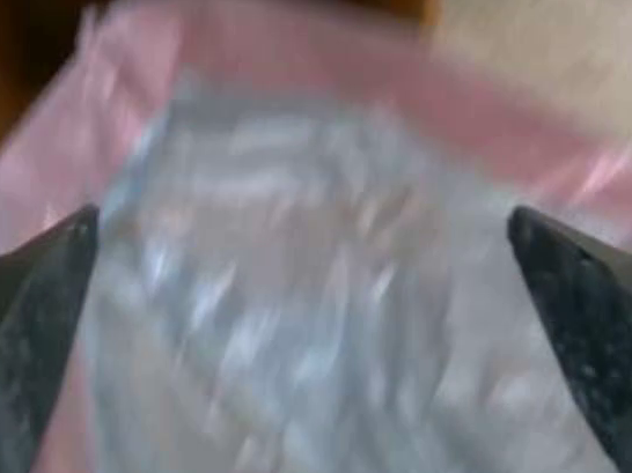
What's the front-to-back distance from the point at <28, 2> to the point at <626, 106>, relative to the camera?
Answer:
13.1 cm
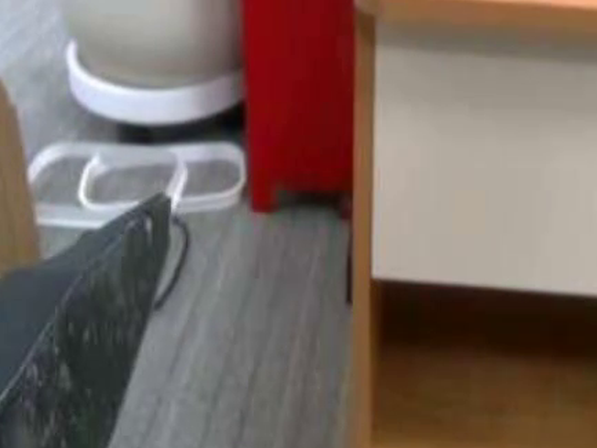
What's the front-to-back distance from the point at <553, 335> to the point at <248, 314>, relative to the camera?
Answer:
15.3 cm
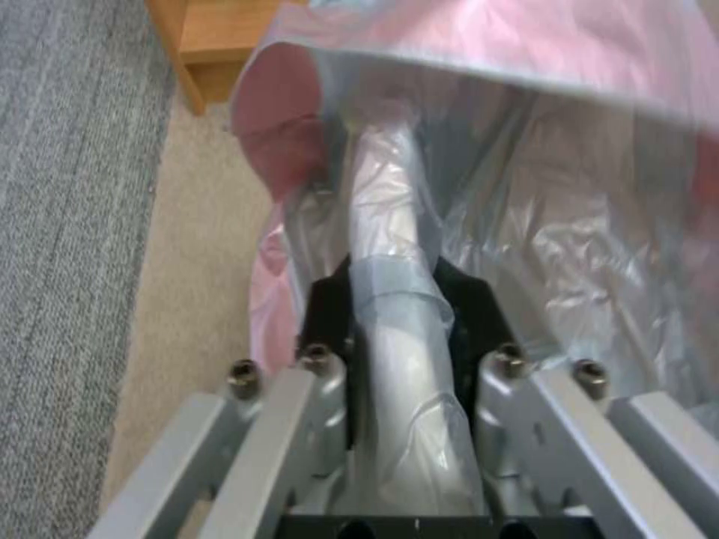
What's the front-to-back distance from the point at <79, 363> to the point at <82, 174>, relative to the camera?
Answer:
7.8 cm
